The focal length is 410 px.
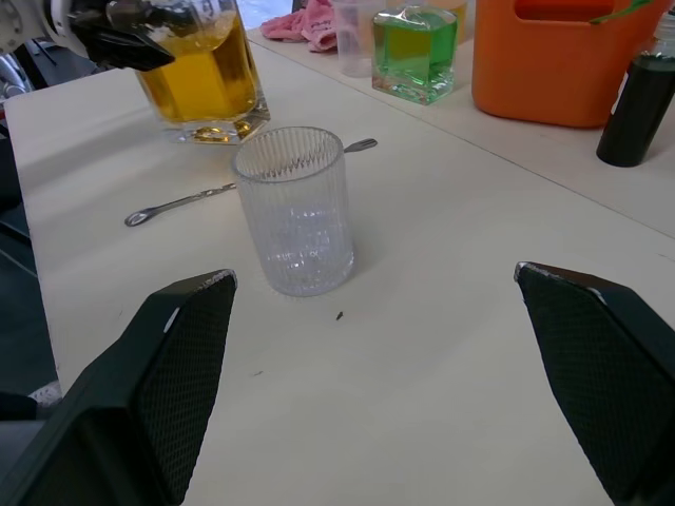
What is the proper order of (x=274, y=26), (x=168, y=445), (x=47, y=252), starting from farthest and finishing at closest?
(x=274, y=26) → (x=47, y=252) → (x=168, y=445)

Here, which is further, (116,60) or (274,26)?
(274,26)

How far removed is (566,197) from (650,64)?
0.111 metres

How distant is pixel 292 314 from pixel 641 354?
8.82 inches

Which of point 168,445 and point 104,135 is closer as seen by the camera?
point 168,445

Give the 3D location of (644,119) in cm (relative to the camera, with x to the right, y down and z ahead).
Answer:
(24.7, -10.3, 33.0)

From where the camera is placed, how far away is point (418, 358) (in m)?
0.237

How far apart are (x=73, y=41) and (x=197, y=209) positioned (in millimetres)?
164

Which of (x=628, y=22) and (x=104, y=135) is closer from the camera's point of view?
(x=628, y=22)

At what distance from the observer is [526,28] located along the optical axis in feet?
1.211

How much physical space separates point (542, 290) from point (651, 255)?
0.828ft

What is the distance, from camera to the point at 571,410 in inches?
3.20

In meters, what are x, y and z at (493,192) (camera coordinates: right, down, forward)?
(0.131, -0.047, 0.350)

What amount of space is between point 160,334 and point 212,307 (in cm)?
2.2

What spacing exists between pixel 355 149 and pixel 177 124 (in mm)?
192

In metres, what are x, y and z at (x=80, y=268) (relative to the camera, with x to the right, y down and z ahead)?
(-0.202, 0.016, 0.324)

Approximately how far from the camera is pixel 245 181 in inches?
9.25

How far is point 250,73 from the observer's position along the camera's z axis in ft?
1.388

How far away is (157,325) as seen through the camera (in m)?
0.068

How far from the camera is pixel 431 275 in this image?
0.934 feet

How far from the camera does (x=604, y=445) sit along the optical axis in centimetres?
7.1

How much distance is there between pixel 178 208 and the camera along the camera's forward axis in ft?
1.220

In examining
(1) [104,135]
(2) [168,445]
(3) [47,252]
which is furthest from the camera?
(1) [104,135]
